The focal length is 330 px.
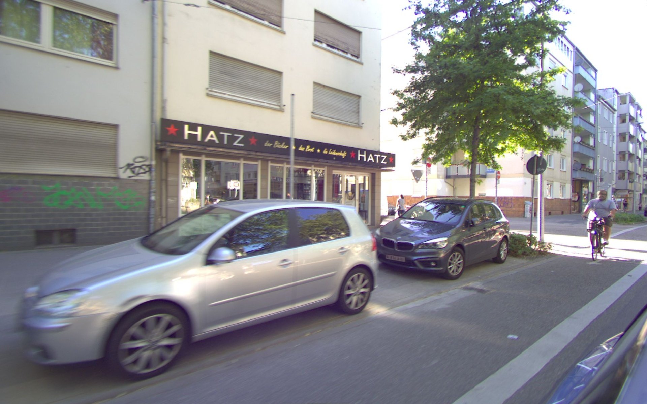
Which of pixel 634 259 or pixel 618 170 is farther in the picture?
pixel 618 170

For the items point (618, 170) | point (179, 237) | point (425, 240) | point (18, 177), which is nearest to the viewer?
point (179, 237)

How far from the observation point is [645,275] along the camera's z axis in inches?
271

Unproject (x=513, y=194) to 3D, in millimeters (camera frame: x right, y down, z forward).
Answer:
(16053, -299, 27636)

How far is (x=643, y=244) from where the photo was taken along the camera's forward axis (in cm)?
1178

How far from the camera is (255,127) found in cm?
1142

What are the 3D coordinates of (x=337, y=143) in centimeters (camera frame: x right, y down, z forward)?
(74, -217, 1375)

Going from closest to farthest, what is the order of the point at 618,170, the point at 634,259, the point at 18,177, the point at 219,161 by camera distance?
the point at 18,177 < the point at 634,259 < the point at 219,161 < the point at 618,170

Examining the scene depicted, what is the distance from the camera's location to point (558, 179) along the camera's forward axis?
105ft

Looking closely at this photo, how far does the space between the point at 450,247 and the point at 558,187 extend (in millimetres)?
33013

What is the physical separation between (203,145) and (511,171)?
26.3m

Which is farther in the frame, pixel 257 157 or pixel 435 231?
pixel 257 157

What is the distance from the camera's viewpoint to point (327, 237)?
4.28m

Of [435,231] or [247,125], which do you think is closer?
[435,231]

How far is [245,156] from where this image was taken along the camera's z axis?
11071 millimetres

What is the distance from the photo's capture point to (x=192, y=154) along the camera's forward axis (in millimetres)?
10033

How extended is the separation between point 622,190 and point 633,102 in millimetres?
12718

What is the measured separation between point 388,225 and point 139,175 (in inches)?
269

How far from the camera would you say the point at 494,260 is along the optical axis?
333 inches

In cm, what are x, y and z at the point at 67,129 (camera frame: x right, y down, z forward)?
(-621, -164, 824)

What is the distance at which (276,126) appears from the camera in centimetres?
1197

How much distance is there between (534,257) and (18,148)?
13.2 m

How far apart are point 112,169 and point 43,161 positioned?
1.41 metres
